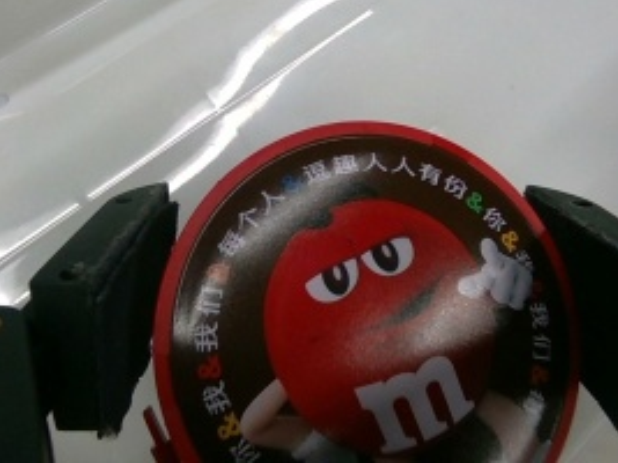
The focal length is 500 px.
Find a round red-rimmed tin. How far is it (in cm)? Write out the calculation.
Position in the image: (366, 327)
Edge pixels: (163, 291), (570, 291)
Size in the image = 570 - 163 = 407 px
Physical size ≈ 5.8 cm
Distance = focal length * physical size / size in the image = 500 * 5.8 / 407 = 7.1 cm
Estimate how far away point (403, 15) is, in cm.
17.4
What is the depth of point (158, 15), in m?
0.161
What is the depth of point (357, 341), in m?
0.068
